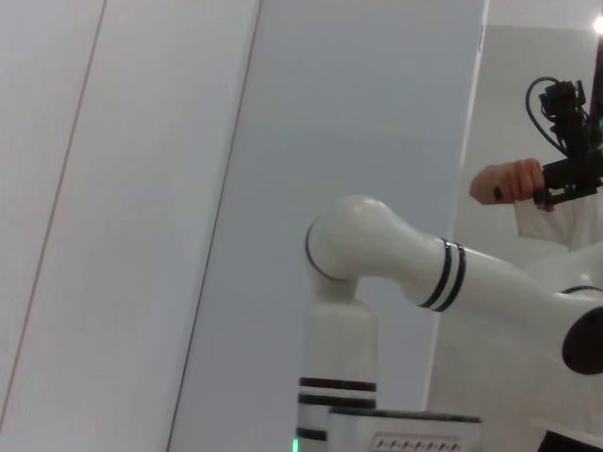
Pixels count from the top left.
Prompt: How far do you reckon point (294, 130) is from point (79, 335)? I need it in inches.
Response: 19.1 inches

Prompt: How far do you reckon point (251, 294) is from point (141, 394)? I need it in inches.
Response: 8.9 inches

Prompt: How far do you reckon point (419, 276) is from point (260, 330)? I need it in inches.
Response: 17.7 inches

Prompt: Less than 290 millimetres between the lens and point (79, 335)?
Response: No

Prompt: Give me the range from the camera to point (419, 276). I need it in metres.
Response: 0.528 metres

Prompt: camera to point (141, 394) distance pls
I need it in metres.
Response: 0.826 metres

